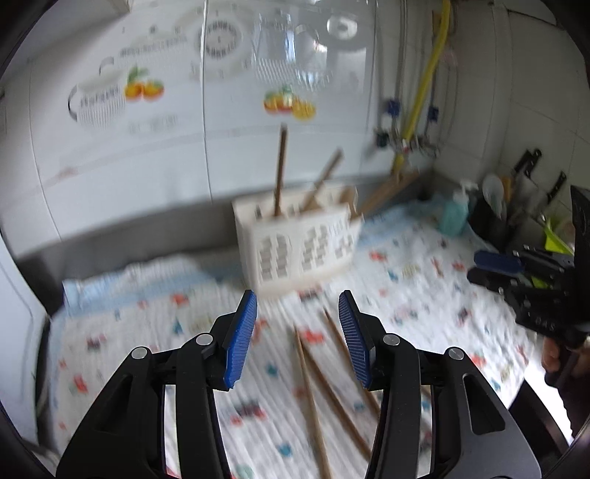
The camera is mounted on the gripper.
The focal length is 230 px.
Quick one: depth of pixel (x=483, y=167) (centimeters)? 45.8 centimeters
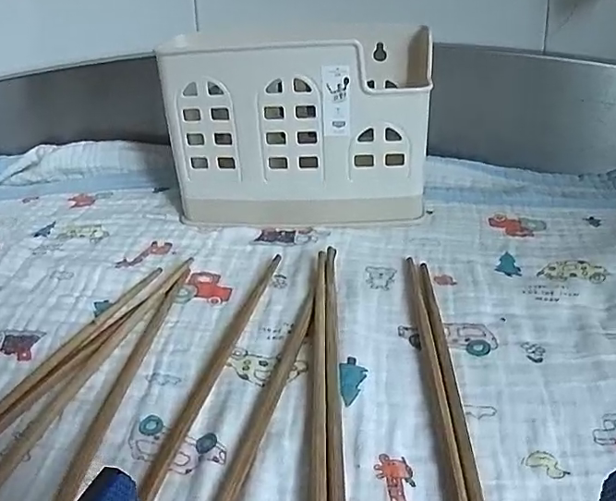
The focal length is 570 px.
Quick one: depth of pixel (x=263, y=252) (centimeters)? 40.6 centimeters
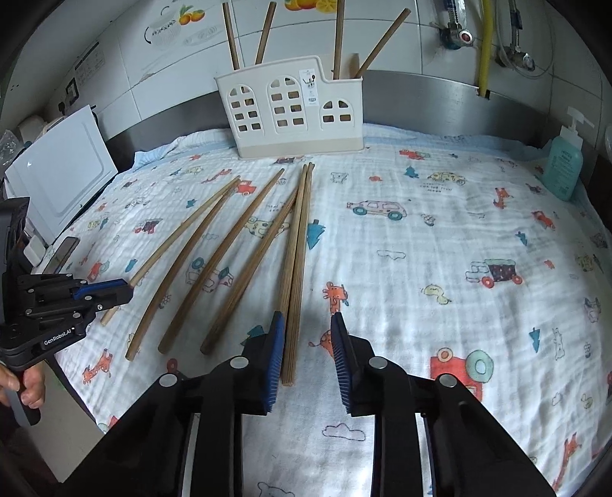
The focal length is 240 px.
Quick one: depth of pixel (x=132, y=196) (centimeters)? 33.7 centimeters
